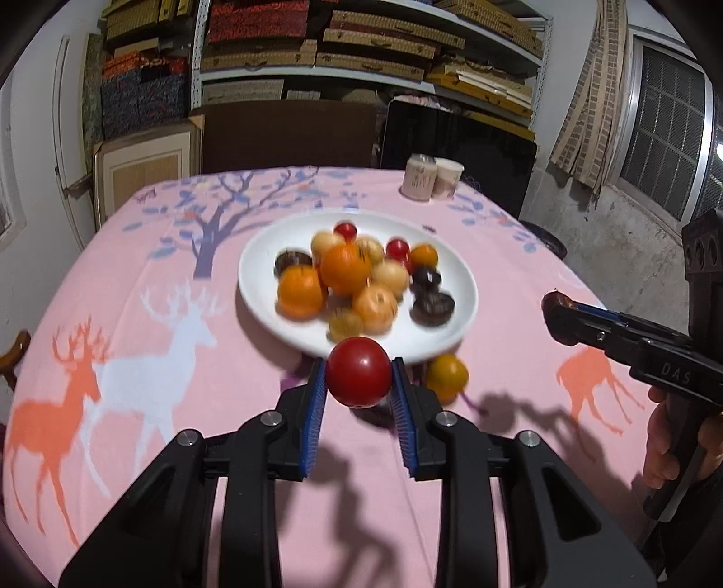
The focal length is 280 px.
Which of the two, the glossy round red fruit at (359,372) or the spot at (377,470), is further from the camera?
spot at (377,470)
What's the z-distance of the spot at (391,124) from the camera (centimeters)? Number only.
110.9
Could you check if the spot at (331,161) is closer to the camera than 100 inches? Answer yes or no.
Yes
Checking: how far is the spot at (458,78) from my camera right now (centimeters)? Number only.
101.7
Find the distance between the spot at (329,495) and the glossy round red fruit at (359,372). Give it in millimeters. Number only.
115
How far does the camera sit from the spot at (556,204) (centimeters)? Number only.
132.5
